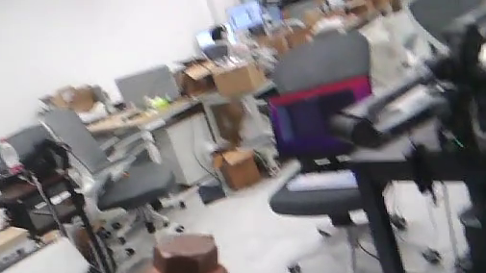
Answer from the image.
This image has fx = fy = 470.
Check whether the cardboard box @ (236, 164) measures more than 17 cm from side to side.
=> Yes
Looking at this photo, what's the depth of the cardboard box @ (236, 164) in cm?
=> 359 cm
